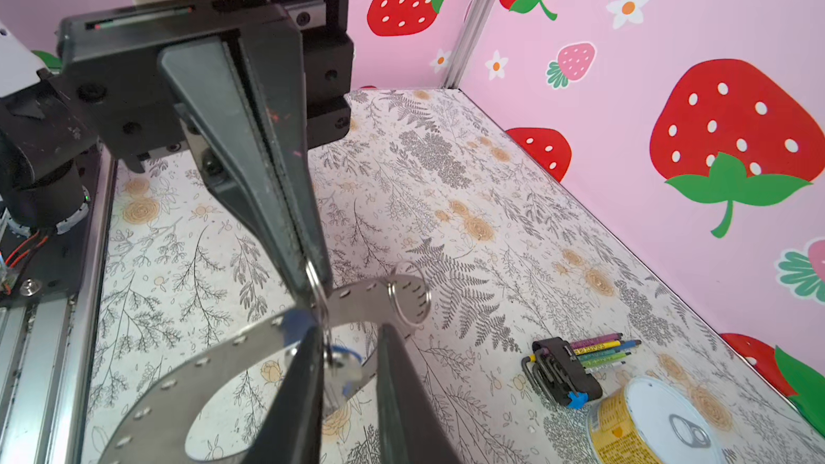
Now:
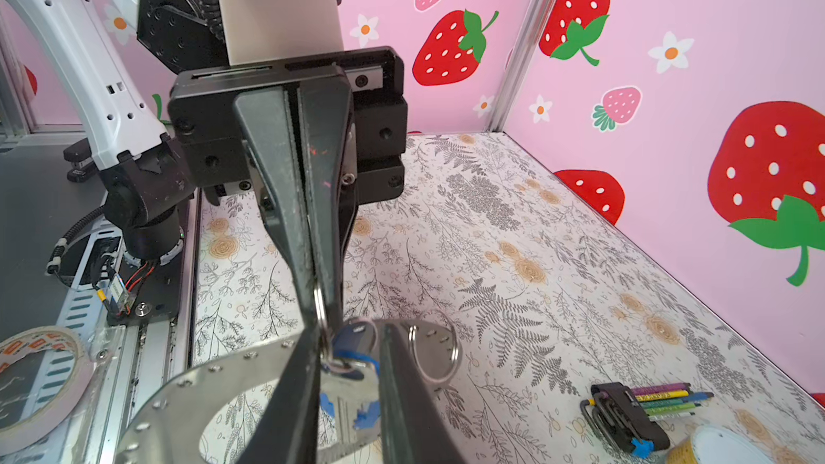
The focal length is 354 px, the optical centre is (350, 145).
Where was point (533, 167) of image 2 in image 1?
[486, 125]
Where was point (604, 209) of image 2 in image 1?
[551, 167]
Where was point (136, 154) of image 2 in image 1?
[4, 96]
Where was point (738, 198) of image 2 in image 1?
[676, 156]
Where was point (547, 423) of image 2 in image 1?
[489, 383]
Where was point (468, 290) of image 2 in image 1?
[416, 251]
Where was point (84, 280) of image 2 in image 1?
out of view
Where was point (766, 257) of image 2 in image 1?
[695, 211]
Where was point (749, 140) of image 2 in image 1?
[692, 98]
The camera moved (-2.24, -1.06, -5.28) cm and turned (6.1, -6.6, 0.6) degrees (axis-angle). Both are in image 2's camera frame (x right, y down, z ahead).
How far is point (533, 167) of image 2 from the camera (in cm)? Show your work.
Same point in image 1: (486, 125)
Lens distortion: small
With the camera's turn undone = (486, 125) rotated by (-6.1, 6.6, -0.6) degrees = (535, 161)
Parallax in y = 161 - 167 = -6 px, too small to triangulate
Estimated depth ~ 78.2 cm
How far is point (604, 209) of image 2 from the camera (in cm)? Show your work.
Same point in image 1: (551, 167)
Lens distortion: small
With the camera's turn undone = (551, 167) rotated by (-6.1, 6.6, -0.6) degrees = (613, 206)
Parallax in x = 613 - 604 = 9 px, too small to triangulate
Estimated depth ~ 70.0 cm
